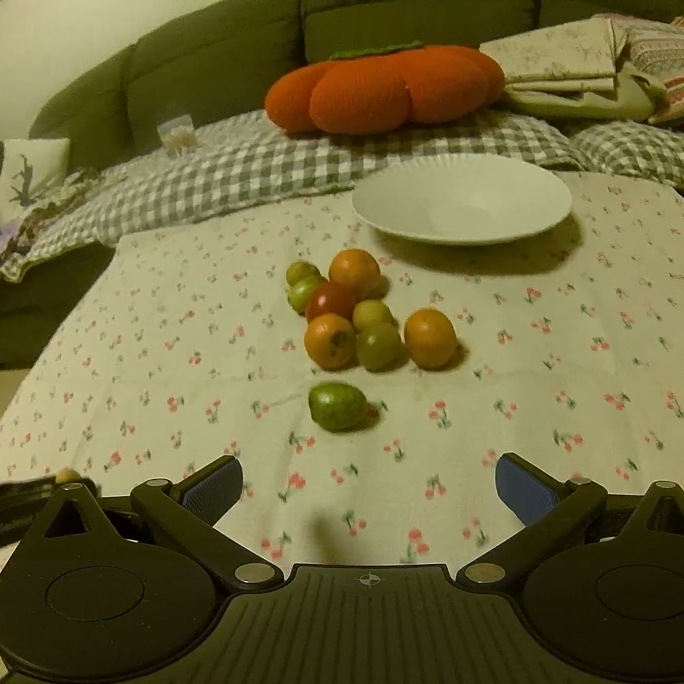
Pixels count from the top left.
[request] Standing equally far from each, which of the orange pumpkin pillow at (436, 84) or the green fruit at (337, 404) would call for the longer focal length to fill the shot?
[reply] The green fruit
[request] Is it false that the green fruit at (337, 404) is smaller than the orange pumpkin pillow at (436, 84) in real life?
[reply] No
